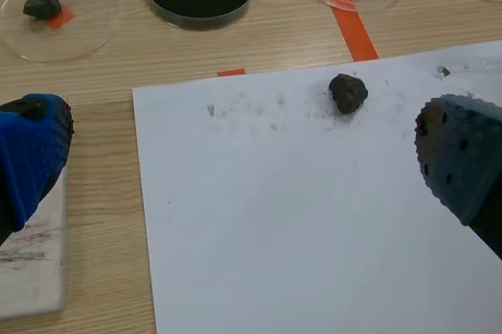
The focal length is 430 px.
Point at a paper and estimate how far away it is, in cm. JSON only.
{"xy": [305, 248], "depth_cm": 24.2}
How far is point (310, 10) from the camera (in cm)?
34.0
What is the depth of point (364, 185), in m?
0.26
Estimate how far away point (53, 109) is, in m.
0.10
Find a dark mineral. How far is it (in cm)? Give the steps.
Pixel: (349, 90)
Edge pixels: (340, 74), (357, 108)
Size in pixels = √((357 − 340)² + (108 − 74)²) = 38 px
Real size ≈ 2.5 cm
Depth = focal length × real size ÷ size in pixels = 430 × 2.5 ÷ 38 = 28.3 cm
